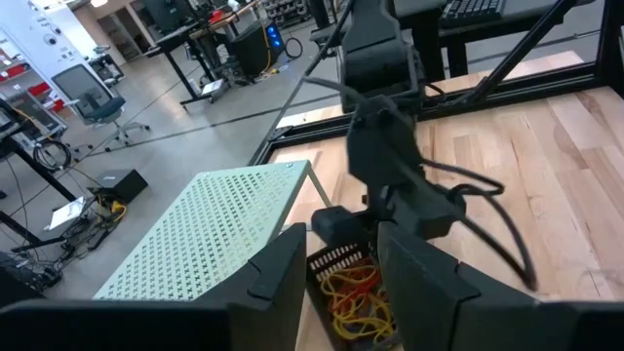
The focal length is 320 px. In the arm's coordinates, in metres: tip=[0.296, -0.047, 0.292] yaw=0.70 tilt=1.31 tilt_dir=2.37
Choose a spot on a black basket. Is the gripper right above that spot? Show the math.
Black basket: pixel (332, 258)
Where the gripper would land: below the picture
Gap right in the picture ≈ -0.079 m
Gap up in the picture ≈ 0.212 m
Picture right, in the arm's axes = (cos(yaw), sin(yaw)) = (cos(0.70), sin(0.70)) = (0.765, 0.644)
Picture up, in the arm's axes = (-sin(yaw), cos(yaw)) = (-0.644, 0.765)
Move = gap right × picture right + gap up × picture up = -0.079 × (0.765, 0.644) + 0.212 × (-0.644, 0.765) = (-0.197, 0.111) m
New position = tip + move = (0.296, -0.047) + (-0.197, 0.111) = (0.099, 0.064) m
Distance to move = √((-0.197)² + 0.111²) = 0.226 m
Lined up (within 0.02 m)? 0.226 ≥ 0.02, so no
